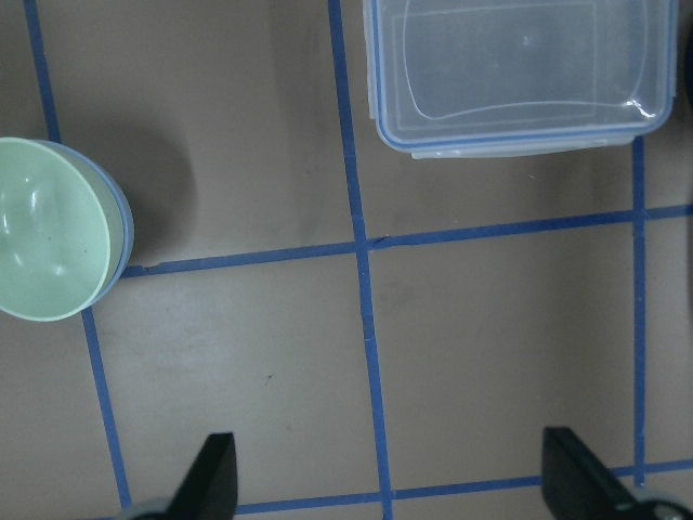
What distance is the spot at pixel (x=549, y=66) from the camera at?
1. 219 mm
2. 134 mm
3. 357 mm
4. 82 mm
3
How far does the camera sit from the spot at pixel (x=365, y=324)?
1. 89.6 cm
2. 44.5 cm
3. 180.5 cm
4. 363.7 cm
2
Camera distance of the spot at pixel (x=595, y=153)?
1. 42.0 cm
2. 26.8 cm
1
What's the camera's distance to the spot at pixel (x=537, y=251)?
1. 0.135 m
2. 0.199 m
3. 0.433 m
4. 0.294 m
3
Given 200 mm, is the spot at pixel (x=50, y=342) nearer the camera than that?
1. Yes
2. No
2
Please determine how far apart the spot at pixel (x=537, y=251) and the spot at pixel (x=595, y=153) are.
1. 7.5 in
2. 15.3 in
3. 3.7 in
3
